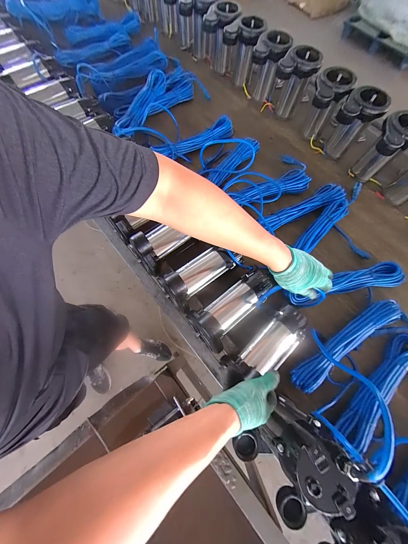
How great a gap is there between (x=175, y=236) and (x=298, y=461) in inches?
20.86

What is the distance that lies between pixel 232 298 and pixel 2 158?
466 mm

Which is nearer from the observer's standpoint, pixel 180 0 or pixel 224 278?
pixel 224 278

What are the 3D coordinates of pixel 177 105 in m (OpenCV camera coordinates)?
(-0.118, -0.730, 0.877)

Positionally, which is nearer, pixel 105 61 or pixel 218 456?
pixel 218 456

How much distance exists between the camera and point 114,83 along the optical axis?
85.7cm

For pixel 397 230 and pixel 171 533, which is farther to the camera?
pixel 397 230

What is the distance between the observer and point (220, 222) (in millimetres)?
304

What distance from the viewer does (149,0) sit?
98.2cm

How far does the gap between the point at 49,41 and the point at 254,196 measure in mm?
1270

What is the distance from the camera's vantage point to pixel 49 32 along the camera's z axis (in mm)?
934

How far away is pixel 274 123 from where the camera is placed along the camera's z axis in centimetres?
83.7

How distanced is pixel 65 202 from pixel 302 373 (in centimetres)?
58.2

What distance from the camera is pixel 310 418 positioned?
0.346 metres

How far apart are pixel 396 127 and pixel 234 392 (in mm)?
839

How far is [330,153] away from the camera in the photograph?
785 millimetres

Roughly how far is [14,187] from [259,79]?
102.2cm

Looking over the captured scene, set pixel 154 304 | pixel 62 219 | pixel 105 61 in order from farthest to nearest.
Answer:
pixel 154 304, pixel 105 61, pixel 62 219

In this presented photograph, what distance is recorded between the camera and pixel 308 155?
793 millimetres

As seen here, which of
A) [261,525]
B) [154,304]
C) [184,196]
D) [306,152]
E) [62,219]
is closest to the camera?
[62,219]

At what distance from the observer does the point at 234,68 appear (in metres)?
0.896

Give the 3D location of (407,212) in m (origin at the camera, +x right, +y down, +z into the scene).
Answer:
(0.725, -0.213, 0.711)

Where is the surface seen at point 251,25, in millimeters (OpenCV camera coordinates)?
(180, -942, 762)
